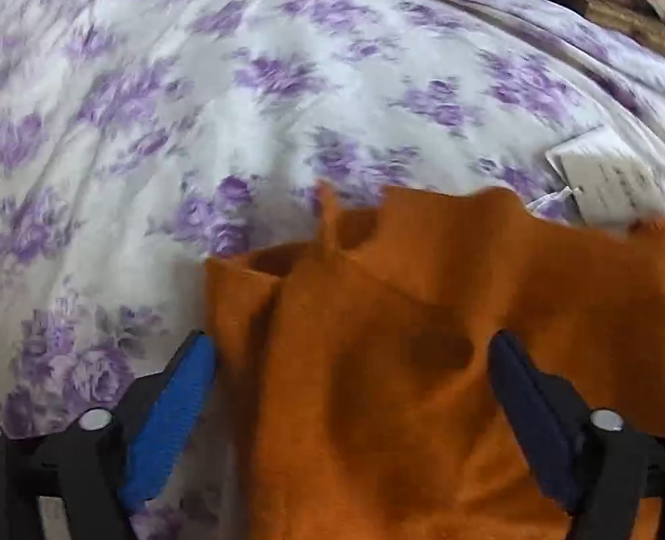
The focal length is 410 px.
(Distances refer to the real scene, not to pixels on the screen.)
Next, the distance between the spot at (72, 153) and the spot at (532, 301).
approximately 22.8 cm
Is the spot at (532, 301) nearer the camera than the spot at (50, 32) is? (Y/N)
Y
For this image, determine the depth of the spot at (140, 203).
approximately 16.5 cm
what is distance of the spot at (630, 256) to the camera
approximately 15.1 cm
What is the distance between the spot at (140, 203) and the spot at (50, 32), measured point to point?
approximately 23.2 cm
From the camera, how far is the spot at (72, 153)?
approximately 18.1 cm
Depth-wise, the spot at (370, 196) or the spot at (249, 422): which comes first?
the spot at (249, 422)
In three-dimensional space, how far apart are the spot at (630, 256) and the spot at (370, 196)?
approximately 12.6 cm
